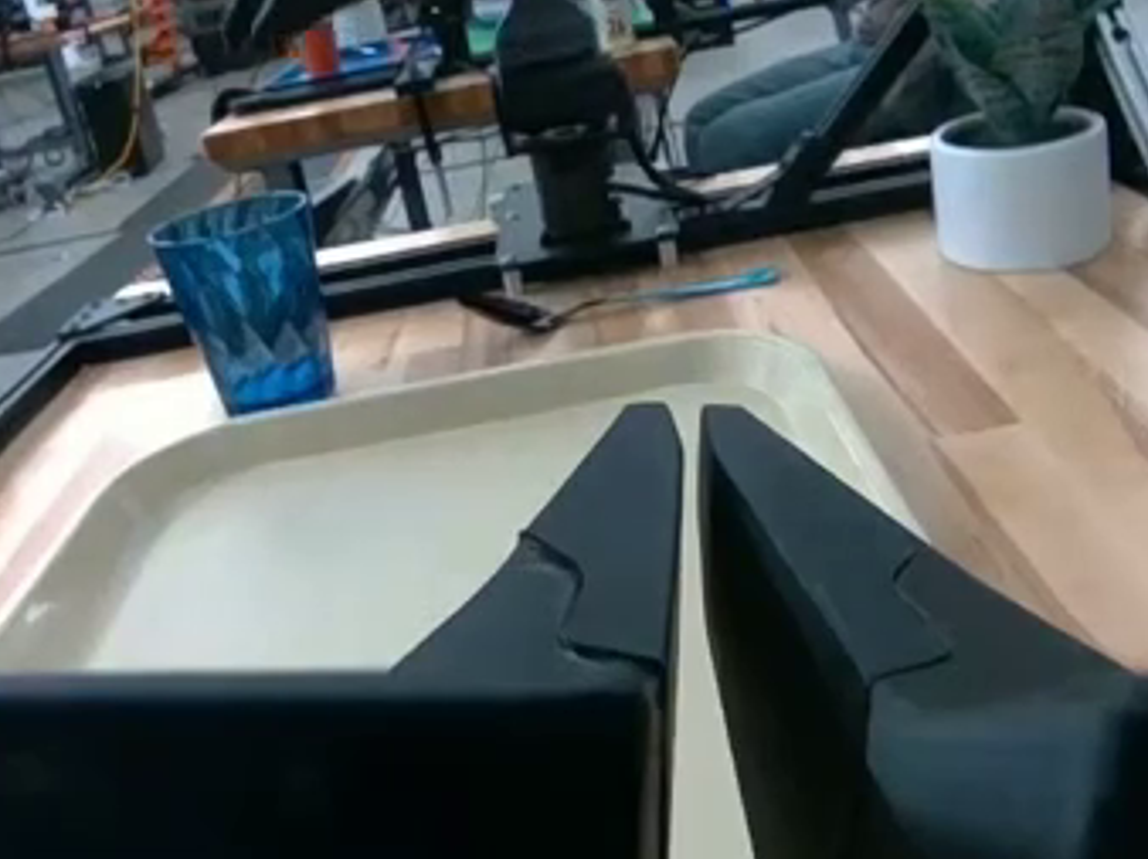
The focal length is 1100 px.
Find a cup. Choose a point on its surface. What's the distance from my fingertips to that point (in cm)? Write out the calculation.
Where the fingertips would meet: pixel (714, 462), depth ≈ 11.0 cm
Cup: pixel (239, 249), depth ≈ 57.4 cm
Forward = object depth - fingertip depth = 57.4 - 11.0 = 46.4 cm
Right of the fingertips ≈ -20.5 cm
Down from the fingertips ≈ -3.0 cm
Total distance = sqrt(forward^2 + right^2 + down^2) = sqrt(46.4^2 + (-20.5)^2 + (-3.0)^2) = 50.8 cm
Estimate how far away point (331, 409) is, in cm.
56.2
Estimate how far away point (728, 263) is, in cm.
72.6
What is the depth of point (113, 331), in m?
0.773
